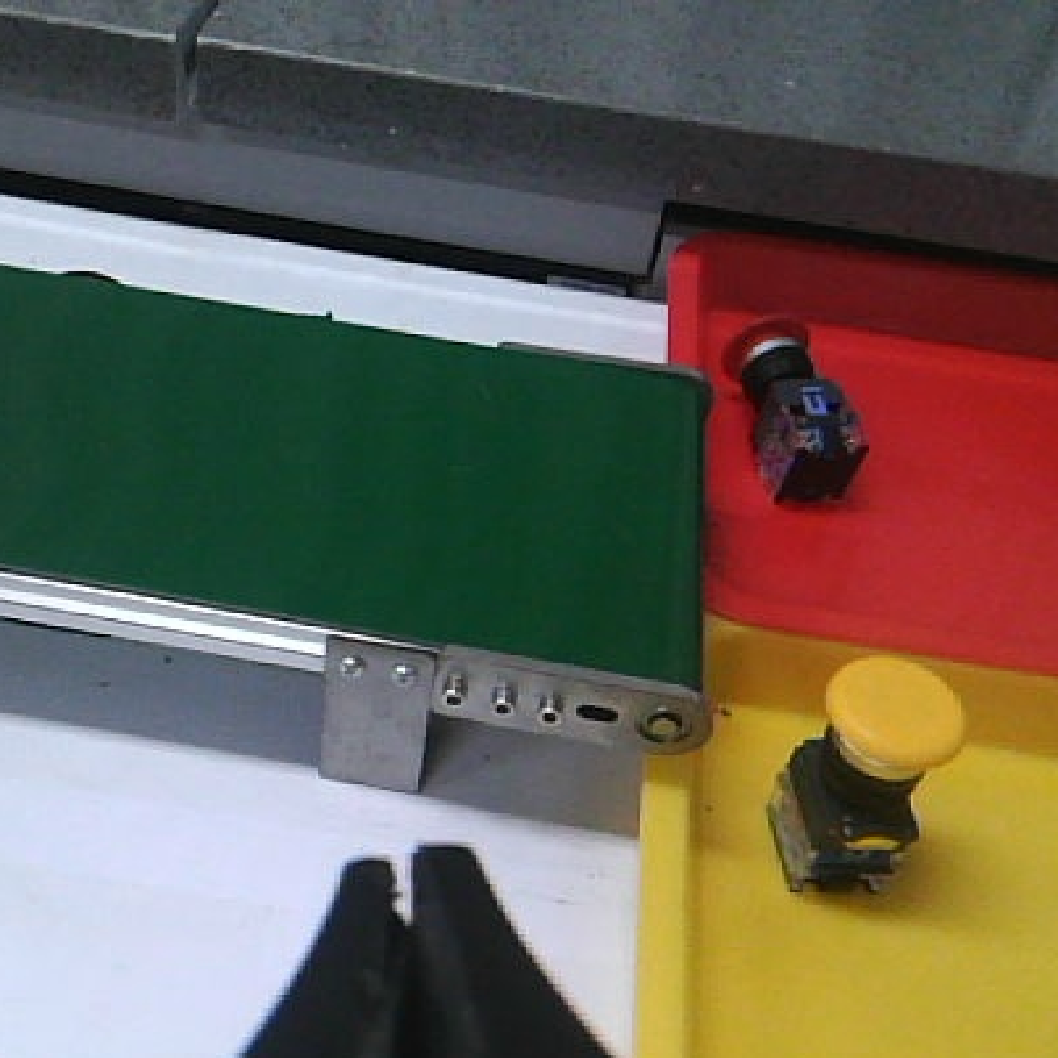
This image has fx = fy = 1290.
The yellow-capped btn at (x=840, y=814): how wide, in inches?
roughly 1.5 inches

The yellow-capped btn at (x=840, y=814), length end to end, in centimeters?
roughly 7.6 centimeters

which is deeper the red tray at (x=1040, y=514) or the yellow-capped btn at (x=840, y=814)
the red tray

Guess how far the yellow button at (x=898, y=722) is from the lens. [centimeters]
roughly 35.6 centimeters

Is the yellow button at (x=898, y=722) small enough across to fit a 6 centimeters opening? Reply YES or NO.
YES

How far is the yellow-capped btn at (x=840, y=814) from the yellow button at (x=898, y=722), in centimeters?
roughly 3.8 centimeters

